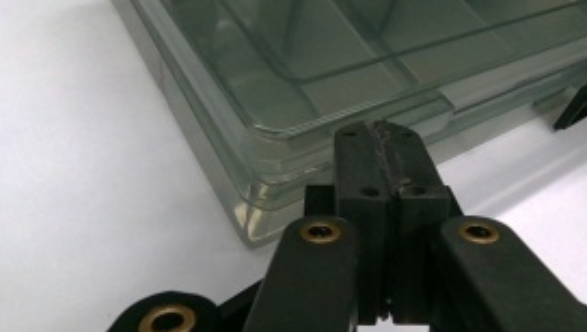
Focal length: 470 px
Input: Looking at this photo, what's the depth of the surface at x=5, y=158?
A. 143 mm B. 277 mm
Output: A.
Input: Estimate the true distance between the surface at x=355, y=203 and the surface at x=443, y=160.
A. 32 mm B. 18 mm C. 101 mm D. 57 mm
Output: C.
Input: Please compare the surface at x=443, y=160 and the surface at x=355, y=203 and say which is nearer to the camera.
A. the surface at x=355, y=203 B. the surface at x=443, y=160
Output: A.
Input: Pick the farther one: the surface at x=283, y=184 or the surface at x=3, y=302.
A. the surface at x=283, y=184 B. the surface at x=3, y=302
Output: B.
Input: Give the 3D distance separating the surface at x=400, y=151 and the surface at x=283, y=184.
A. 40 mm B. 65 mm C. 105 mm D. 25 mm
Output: D.
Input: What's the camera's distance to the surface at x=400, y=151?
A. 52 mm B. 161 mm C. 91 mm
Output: C.
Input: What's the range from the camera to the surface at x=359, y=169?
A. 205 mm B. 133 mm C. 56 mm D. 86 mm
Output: D.
